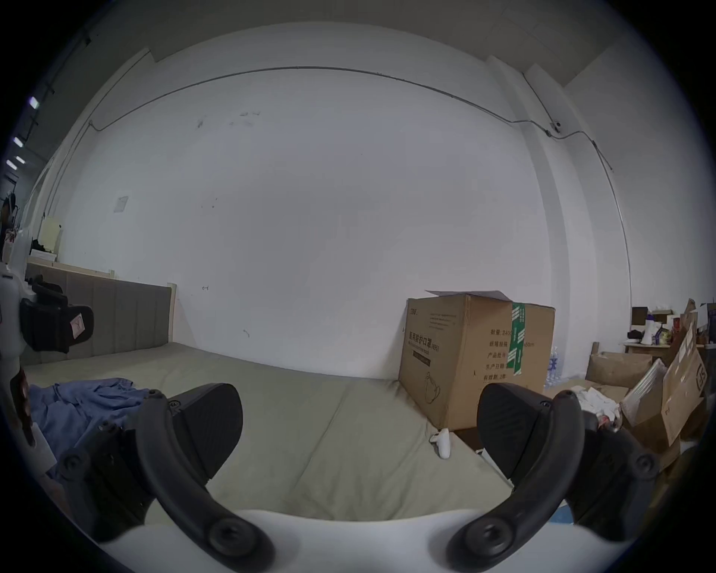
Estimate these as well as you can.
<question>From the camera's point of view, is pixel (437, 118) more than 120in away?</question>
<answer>No</answer>
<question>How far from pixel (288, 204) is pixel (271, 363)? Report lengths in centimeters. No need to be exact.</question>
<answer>97</answer>
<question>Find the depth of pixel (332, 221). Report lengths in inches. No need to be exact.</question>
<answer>49</answer>
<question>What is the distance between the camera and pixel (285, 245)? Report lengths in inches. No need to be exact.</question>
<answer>47</answer>
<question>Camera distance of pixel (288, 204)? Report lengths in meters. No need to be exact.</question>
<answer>1.21</answer>
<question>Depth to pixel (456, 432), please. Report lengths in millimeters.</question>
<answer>571</answer>
